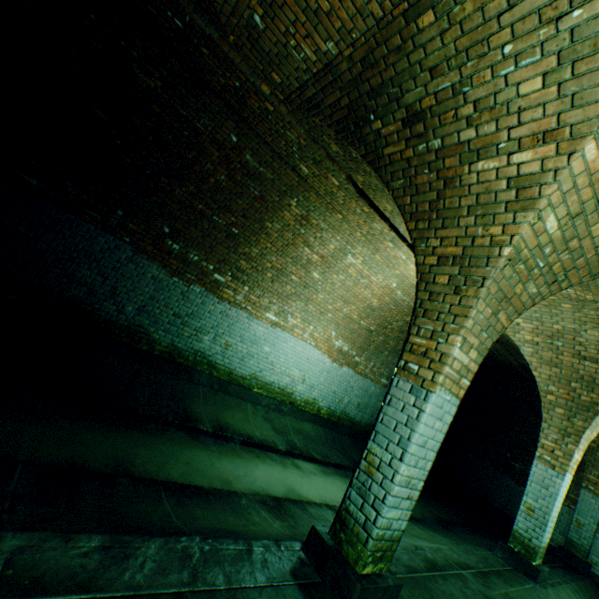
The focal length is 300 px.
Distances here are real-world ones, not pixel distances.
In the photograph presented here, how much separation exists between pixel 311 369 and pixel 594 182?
693cm

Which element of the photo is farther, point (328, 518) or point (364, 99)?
point (328, 518)

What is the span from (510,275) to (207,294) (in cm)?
539

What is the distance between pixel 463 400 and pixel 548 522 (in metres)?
6.62

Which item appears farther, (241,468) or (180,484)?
(241,468)

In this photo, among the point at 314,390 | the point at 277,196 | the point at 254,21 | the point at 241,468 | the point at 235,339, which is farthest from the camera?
the point at 314,390

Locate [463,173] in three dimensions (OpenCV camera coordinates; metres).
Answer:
(1.50, -1.15, 2.74)

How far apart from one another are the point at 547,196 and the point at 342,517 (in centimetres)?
318

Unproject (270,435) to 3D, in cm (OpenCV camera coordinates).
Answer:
(-63, 301, 662)

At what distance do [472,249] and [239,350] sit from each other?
5489 millimetres

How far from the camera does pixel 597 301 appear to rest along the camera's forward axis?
4.65 metres

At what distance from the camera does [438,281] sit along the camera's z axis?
2988 millimetres

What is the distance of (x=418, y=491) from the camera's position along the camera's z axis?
273 centimetres

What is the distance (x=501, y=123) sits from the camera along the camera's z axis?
2391 mm

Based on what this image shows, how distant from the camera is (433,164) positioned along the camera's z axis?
9.65ft

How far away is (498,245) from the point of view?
8.43 feet

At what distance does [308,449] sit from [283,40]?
7.40m

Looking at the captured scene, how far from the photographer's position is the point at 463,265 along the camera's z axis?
2803mm

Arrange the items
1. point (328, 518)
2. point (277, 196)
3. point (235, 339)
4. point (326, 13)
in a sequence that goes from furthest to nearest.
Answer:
point (235, 339) → point (277, 196) → point (328, 518) → point (326, 13)

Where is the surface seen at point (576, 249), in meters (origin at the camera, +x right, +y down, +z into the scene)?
(2.48, -0.45, 2.69)

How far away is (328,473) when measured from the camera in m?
6.68

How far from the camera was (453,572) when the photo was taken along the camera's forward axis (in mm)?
3850

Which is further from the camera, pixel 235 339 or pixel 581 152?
pixel 235 339
